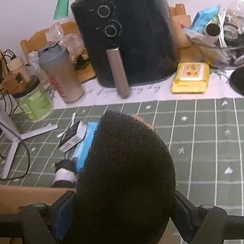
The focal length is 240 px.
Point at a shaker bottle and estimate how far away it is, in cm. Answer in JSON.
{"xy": [63, 74], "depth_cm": 63.7}
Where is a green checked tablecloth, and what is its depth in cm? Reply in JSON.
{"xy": [238, 147], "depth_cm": 42.9}
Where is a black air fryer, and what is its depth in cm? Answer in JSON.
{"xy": [127, 39], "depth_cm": 56.8}
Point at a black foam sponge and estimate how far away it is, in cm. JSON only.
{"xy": [127, 188], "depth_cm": 11.3}
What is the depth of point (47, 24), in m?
1.009
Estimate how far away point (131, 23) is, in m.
0.539
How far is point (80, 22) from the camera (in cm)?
57.6
